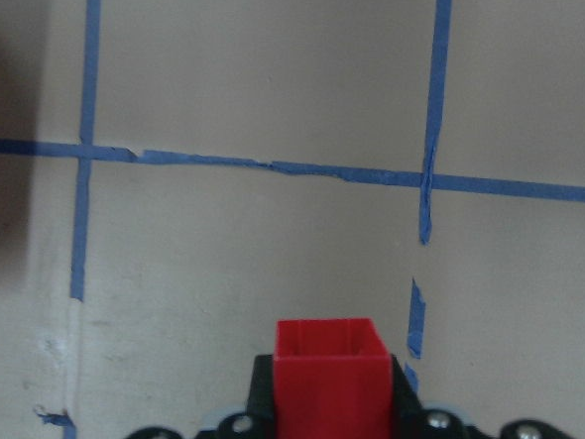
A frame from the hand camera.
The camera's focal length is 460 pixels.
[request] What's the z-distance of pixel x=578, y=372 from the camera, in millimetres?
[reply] Approximately 305 millimetres.
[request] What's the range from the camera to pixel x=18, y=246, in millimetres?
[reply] Approximately 329 millimetres.
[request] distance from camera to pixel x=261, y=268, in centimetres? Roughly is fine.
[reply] Approximately 32 centimetres.
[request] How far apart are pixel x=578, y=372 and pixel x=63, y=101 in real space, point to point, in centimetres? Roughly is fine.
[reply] Approximately 40 centimetres.
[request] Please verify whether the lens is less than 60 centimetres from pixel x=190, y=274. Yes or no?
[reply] Yes.
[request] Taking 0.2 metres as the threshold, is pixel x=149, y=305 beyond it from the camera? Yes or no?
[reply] Yes.
